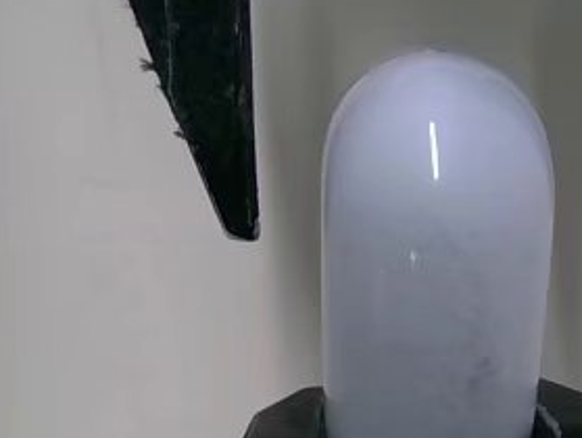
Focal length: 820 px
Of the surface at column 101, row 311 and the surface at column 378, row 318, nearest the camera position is the surface at column 378, row 318.
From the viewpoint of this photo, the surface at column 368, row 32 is 184 mm away.
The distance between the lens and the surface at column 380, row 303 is 70 mm.
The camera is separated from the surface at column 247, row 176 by 87 mm.
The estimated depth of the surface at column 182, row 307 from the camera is 169 mm.
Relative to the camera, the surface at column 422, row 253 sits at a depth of 69 mm.
